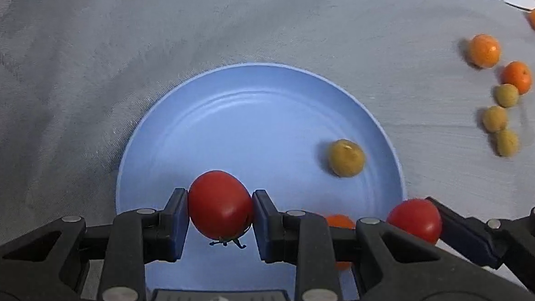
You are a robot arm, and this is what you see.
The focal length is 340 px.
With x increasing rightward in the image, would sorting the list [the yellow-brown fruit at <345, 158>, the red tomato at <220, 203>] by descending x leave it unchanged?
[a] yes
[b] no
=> [a] yes
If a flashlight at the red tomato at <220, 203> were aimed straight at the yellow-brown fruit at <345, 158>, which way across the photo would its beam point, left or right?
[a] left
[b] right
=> [b] right
